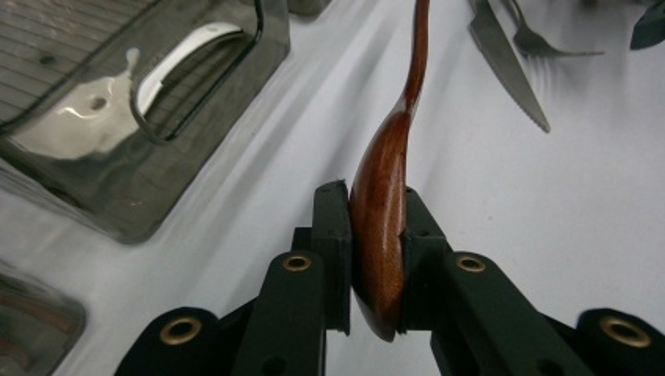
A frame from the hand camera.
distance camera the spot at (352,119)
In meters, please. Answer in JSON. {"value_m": 0.189}
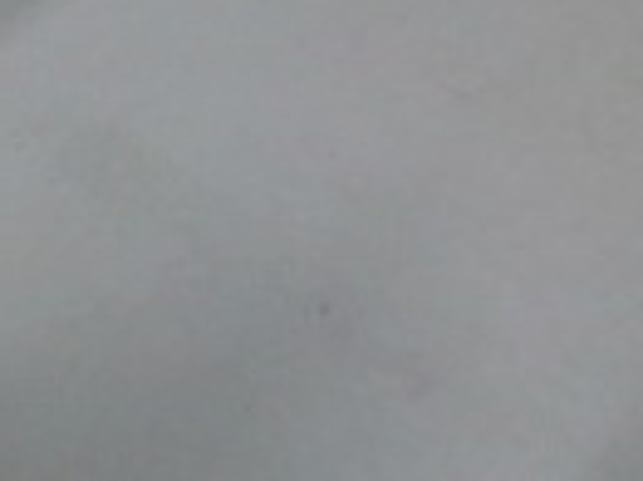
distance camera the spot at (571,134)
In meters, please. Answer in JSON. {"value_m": 0.180}
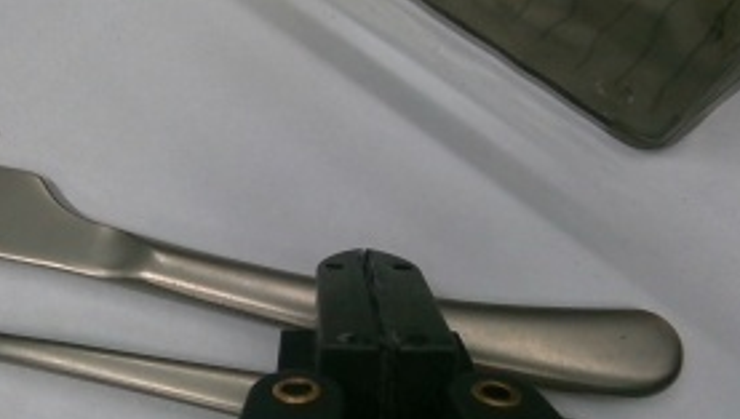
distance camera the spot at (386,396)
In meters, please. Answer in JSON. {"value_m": 0.072}
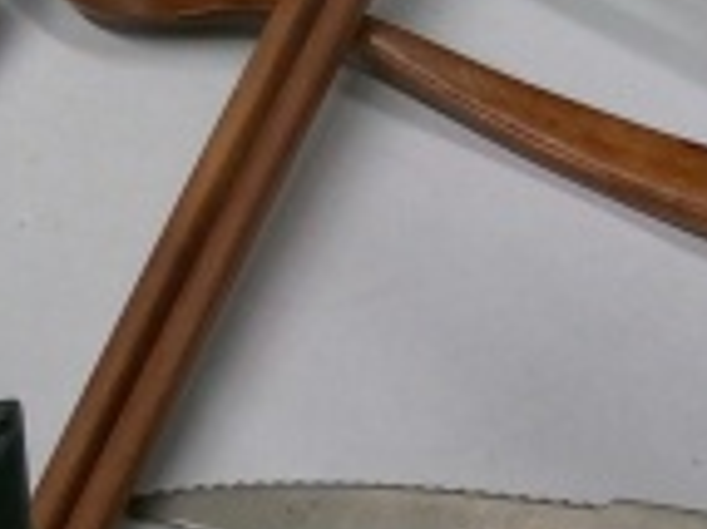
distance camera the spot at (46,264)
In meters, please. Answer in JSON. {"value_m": 0.198}
